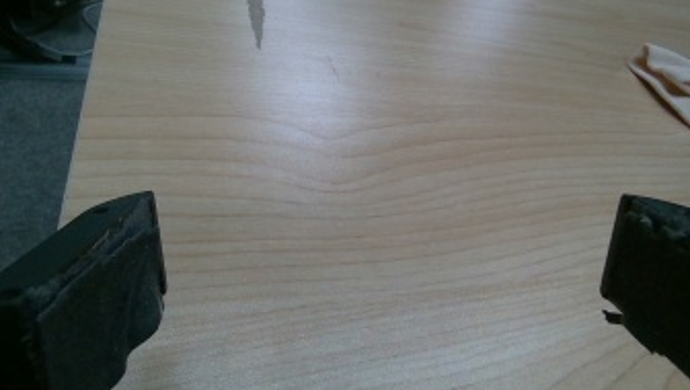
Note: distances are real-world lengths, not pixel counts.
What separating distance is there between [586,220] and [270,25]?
0.18m

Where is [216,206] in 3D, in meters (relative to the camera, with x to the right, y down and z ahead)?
(-0.042, 0.004, 0.145)

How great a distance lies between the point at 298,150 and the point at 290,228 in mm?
39

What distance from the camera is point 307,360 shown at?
0.388ft

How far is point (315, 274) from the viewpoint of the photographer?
5.40 inches

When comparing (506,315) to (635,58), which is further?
(635,58)

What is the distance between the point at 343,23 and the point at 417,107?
0.258ft

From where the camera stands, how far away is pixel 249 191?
0.15m

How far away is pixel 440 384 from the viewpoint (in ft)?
0.40

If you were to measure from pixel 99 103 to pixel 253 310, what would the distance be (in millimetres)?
103

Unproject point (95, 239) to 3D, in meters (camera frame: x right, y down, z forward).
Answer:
(-0.038, 0.007, 0.067)

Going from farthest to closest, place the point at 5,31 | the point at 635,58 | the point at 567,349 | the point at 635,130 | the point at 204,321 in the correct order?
1. the point at 5,31
2. the point at 635,58
3. the point at 635,130
4. the point at 567,349
5. the point at 204,321

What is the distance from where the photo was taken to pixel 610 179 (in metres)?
0.21

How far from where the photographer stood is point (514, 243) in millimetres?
168

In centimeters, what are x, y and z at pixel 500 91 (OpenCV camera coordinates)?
(8.5, -5.7, 24.7)

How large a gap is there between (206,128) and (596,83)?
0.25m

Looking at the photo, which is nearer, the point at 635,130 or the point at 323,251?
the point at 323,251

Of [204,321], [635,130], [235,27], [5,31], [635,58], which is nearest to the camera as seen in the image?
[204,321]

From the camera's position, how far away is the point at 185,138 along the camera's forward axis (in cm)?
16.3

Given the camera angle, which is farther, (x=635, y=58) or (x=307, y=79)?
(x=635, y=58)

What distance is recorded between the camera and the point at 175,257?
5.09 inches

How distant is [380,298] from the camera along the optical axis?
0.14m

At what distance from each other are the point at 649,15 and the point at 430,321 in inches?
17.45
